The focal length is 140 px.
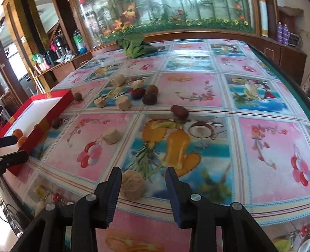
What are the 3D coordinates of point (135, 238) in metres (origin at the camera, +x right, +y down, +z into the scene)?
(-0.015, 0.099, 0.096)

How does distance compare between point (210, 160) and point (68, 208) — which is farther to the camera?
point (210, 160)

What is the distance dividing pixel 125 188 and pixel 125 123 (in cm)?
11.4

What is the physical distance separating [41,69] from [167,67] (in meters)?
2.082

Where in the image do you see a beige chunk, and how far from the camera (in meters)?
(133, 185), 0.124 meters

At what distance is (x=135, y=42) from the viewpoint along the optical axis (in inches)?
17.63

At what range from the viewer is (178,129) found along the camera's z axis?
0.188m

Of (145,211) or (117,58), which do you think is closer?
(145,211)

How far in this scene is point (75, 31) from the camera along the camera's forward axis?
1.143 m

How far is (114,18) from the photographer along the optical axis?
1101mm

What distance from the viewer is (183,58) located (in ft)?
1.291

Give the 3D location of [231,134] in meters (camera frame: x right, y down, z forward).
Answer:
(0.099, 0.009, 0.165)

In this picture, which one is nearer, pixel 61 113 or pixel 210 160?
pixel 210 160

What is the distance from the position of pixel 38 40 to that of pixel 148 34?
1.772 m

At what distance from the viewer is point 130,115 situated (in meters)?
0.230

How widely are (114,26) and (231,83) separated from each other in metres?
1.422

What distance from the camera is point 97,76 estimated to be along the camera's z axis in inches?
16.85

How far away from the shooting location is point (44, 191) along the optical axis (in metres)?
0.140
